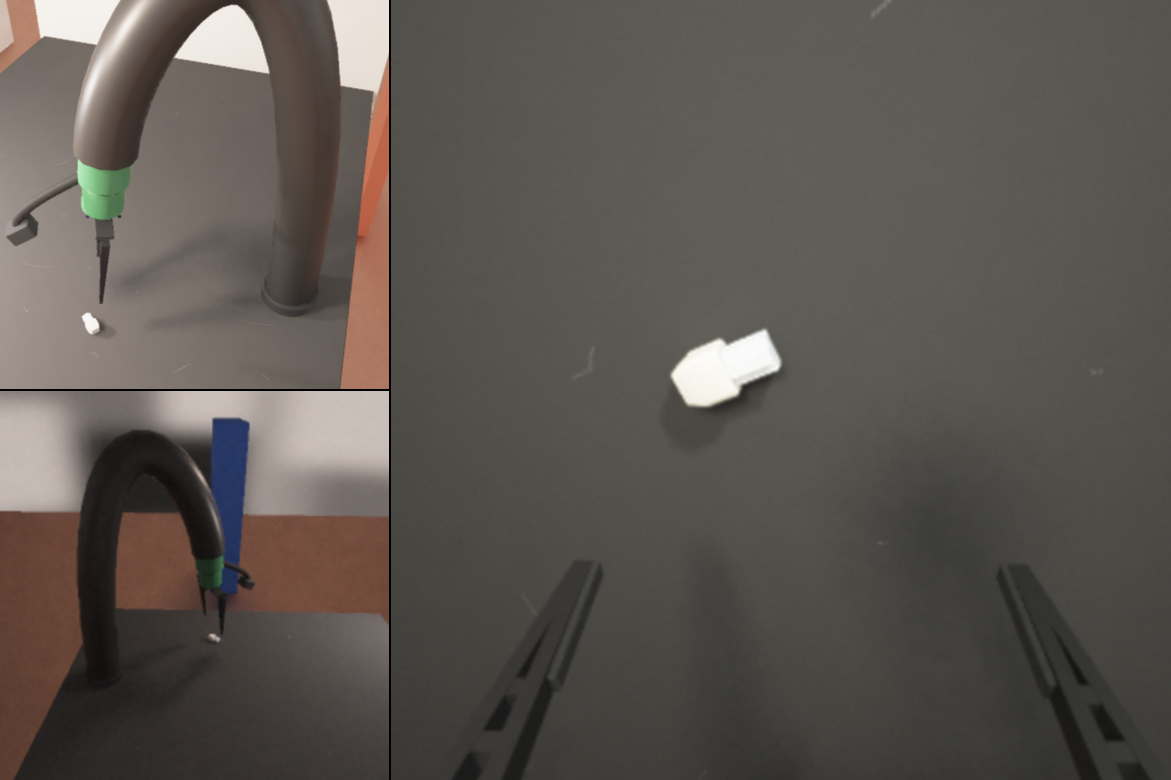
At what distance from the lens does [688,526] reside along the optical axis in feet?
0.70

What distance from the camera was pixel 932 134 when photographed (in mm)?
153

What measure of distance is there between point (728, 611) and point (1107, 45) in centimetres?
22.6

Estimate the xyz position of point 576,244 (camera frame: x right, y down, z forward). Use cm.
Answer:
(-6.3, -4.5, 17.3)

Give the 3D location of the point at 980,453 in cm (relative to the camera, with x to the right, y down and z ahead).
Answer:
(7.0, 2.3, 19.2)

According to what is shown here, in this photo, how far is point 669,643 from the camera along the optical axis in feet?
0.79

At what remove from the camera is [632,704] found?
0.26 m

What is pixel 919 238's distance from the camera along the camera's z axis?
0.540 ft

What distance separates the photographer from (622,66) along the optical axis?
0.15 m

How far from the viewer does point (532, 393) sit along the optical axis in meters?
0.20

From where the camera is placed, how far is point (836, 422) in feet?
0.63

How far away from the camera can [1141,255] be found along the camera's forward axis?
6.37 inches

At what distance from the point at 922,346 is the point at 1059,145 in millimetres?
66

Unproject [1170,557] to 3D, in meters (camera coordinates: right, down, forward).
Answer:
(0.145, 0.063, 0.203)
